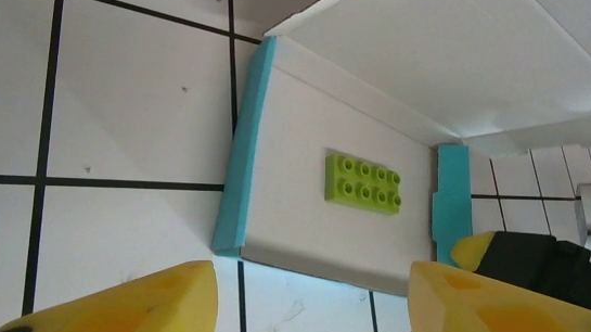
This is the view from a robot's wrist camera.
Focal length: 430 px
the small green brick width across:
0.033m.
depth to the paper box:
0.230m.
